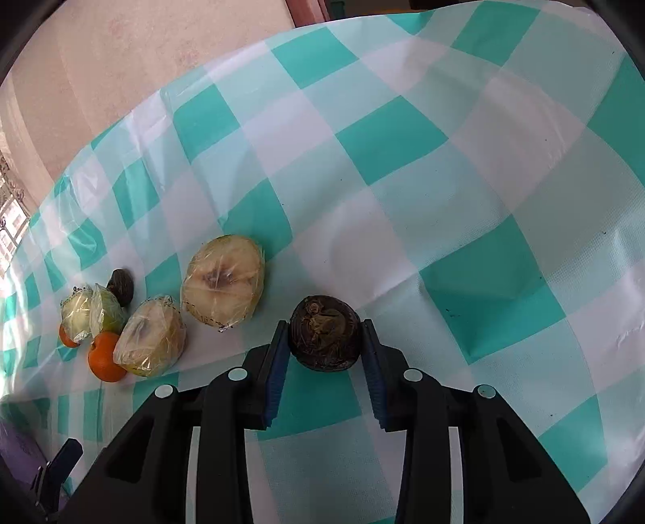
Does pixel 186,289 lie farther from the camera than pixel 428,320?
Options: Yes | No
Yes
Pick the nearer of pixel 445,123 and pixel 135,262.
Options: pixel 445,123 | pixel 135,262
pixel 445,123
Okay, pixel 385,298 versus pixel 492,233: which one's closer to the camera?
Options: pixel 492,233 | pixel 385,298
pixel 492,233
